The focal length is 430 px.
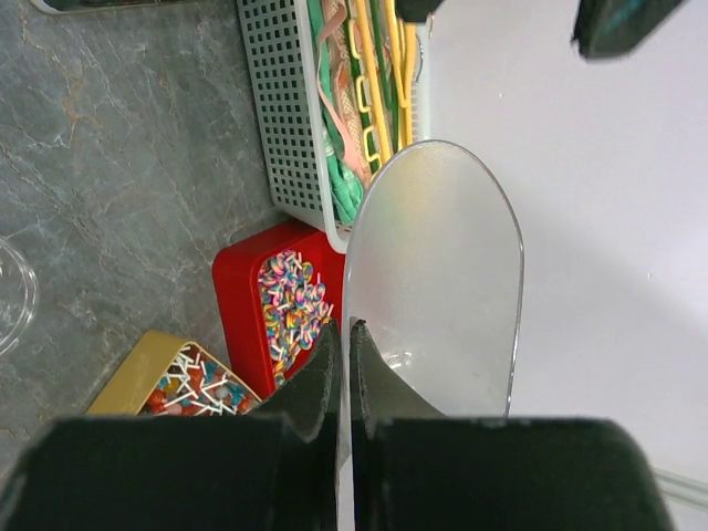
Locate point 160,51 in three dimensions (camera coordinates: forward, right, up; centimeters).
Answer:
(35.2, -15.7, 17.7)

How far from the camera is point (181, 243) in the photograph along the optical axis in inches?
15.62

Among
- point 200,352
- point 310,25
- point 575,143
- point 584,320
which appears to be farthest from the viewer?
point 584,320

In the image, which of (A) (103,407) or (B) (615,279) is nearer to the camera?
(A) (103,407)

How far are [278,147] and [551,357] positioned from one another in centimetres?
54.4

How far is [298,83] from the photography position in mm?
379

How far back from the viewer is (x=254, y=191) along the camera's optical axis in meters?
0.47

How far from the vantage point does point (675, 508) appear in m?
0.68

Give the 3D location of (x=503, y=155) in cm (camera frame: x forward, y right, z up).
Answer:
(58.0, 20.4, 15.0)

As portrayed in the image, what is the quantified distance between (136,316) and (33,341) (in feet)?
0.26

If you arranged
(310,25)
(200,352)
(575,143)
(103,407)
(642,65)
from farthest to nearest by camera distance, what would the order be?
(575,143) > (642,65) > (200,352) > (310,25) > (103,407)

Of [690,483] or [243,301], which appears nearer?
[243,301]

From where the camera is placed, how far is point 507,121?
558 mm

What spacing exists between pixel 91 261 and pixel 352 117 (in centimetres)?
25.5

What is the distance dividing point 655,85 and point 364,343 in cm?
53.2

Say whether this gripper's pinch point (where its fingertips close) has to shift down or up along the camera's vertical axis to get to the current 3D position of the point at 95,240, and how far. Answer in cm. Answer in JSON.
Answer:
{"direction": "up", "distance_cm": 4.1}

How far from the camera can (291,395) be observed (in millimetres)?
83

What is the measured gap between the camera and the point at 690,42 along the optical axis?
442mm

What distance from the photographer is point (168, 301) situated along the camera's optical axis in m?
0.39

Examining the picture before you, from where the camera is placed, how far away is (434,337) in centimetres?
14.4

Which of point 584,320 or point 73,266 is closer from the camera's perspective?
point 73,266

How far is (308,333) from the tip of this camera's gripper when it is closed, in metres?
0.42

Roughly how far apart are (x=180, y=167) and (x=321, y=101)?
0.14 m

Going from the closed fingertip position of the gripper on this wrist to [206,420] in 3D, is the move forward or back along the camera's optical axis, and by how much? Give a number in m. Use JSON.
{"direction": "back", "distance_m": 0.115}

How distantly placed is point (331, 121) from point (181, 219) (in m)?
0.16

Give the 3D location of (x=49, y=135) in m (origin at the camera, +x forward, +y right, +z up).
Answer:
(0.291, -0.206, 0.089)

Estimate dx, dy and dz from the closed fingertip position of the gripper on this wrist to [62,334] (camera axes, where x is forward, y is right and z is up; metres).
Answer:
(0.167, -0.212, -0.030)
